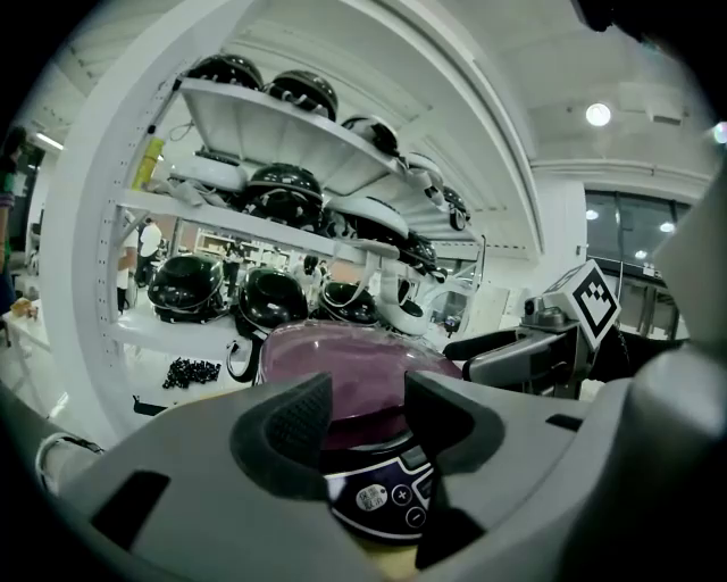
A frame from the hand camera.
What's the depth to pixel column 485, row 396, in centimetres? Digits only.
Answer:
5.0
Pixel column 251, row 322 farther than pixel column 492, row 370 by, in centimetres? Digits only.
Answer:
43.6
what is distance of pixel column 496, row 210 to the camera
In centimetres, please. Digits only.
Answer:
216.7
How much further away from here is pixel column 401, row 243 than pixel column 236, row 173, in centimetres? Digits only.
Answer:
42.6
How far off is pixel column 327, row 175 from whoever took this picture, in centimetres? Digits only.
Answer:
86.7
Length of the straight line joining pixel column 496, row 210 and pixel column 327, row 175, in centimetres? Digits only.
Answer:
267.5
